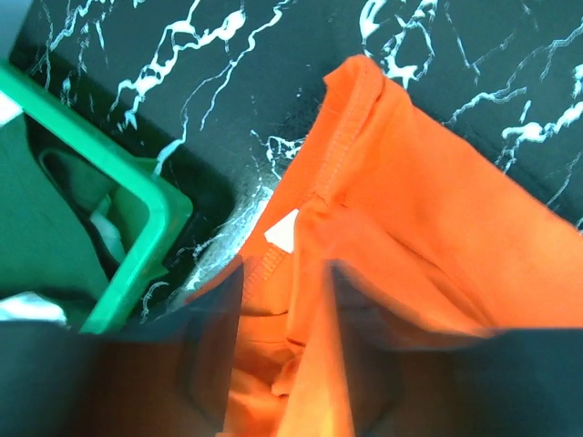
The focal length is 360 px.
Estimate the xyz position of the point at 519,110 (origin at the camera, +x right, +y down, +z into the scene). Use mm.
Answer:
(131, -64, 203)

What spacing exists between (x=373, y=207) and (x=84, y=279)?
0.197m

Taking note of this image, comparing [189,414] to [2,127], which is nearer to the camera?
[189,414]

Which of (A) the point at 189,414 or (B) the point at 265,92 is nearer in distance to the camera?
(A) the point at 189,414

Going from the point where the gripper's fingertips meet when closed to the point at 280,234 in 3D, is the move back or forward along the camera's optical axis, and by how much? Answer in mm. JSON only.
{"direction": "forward", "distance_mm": 84}

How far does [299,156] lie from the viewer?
22.4cm

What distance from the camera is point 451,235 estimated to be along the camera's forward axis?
222mm

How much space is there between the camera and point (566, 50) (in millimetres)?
196

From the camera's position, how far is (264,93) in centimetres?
23.0

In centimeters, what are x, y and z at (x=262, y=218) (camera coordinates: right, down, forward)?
(-2.0, -0.3, 23.4)

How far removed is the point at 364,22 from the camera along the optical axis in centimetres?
21.4

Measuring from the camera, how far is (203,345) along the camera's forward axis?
9.2 cm

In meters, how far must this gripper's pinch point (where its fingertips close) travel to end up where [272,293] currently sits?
0.091

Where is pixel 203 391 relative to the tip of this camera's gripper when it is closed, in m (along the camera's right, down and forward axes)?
(-0.022, 0.026, -0.056)

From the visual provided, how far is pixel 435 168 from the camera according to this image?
0.703 feet

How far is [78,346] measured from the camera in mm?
44

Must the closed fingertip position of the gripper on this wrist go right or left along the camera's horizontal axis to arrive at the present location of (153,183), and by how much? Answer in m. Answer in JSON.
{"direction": "left", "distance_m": 0.071}

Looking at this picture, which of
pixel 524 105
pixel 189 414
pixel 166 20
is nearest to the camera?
pixel 189 414

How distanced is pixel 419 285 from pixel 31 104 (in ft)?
0.825

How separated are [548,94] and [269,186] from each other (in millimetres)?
172

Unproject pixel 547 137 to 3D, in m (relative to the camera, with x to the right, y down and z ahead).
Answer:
(0.146, -0.048, 0.202)

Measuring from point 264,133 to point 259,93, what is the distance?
26 mm

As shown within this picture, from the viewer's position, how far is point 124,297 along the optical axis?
7.81 inches

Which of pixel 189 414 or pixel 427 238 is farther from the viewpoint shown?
pixel 427 238

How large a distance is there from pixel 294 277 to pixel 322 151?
8.1 cm

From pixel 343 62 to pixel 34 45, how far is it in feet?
0.746

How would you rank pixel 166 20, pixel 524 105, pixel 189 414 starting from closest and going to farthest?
pixel 189 414 < pixel 524 105 < pixel 166 20
